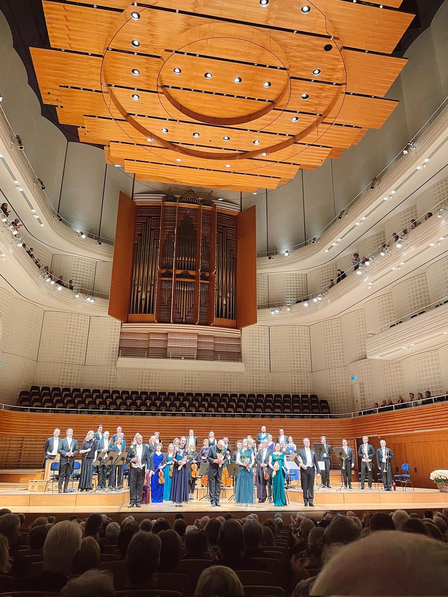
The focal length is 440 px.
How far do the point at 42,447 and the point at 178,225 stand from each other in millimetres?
11210

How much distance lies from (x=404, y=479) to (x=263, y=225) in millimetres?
13328

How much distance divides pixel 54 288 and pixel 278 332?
1064cm

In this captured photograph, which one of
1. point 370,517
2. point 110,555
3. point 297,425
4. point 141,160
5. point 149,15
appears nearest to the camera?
point 110,555

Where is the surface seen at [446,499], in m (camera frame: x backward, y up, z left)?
(-11.16, -5.07, -5.62)

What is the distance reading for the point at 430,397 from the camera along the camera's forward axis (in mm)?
15211

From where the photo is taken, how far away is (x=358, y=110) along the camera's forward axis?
12.9 m

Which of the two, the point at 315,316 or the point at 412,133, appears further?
the point at 315,316

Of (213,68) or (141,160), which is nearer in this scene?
(213,68)

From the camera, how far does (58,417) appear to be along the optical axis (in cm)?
1695

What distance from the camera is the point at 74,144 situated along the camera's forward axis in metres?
20.5

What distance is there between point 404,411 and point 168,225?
13.0 m

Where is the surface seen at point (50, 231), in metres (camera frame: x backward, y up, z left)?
(-18.09, 2.74, 7.11)

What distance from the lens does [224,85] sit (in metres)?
12.2

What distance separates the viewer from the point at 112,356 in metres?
20.4

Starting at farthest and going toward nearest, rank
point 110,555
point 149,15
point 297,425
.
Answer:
point 297,425 > point 149,15 > point 110,555

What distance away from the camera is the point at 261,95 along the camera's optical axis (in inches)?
492

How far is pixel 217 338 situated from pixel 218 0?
1410cm

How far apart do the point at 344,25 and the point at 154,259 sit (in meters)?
12.9

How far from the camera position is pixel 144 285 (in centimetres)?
2034

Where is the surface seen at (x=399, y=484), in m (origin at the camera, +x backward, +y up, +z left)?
(-15.88, -6.67, -6.29)

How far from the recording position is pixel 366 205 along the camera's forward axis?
1678cm

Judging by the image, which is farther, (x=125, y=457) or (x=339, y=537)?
(x=125, y=457)
